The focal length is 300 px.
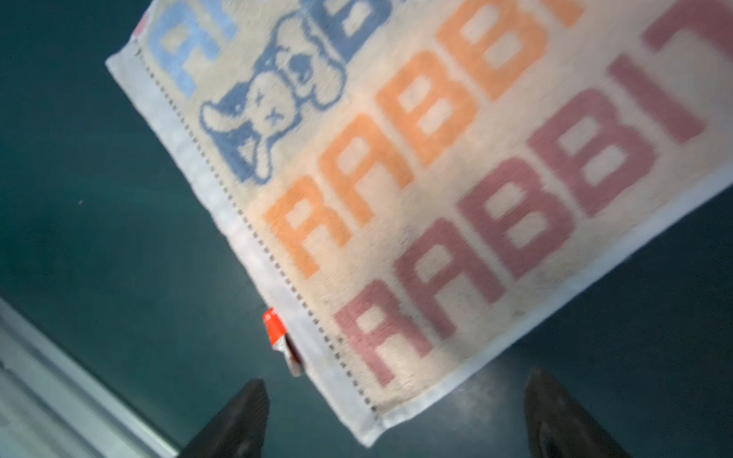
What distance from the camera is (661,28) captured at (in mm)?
114

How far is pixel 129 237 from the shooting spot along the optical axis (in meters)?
0.203

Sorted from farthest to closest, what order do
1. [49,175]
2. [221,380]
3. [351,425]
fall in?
[49,175], [221,380], [351,425]

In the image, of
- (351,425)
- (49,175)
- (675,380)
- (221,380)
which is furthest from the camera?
(49,175)

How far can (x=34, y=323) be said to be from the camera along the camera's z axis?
234 mm

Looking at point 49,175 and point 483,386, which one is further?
point 49,175

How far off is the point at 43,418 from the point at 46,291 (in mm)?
85

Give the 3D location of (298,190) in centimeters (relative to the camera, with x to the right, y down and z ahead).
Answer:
(-3.6, -1.9, 16.2)

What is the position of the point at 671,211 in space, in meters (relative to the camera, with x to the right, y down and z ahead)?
(0.125, -0.007, 0.117)

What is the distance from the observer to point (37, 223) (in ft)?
0.747

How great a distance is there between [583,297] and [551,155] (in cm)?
6.0

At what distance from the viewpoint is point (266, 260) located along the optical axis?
0.172m

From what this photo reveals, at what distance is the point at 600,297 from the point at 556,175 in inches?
2.08

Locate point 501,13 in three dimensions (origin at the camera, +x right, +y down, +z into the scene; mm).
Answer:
(60, -89, 128)

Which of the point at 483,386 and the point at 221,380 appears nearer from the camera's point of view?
the point at 483,386

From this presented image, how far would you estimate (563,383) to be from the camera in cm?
13.2

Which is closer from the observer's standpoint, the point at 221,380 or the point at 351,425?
the point at 351,425

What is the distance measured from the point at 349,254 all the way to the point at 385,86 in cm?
8.0

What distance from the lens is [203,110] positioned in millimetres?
178

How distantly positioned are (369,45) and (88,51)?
0.645 feet

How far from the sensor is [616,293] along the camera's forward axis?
12.4 centimetres

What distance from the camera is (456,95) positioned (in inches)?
5.36

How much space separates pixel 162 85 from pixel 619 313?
0.266m
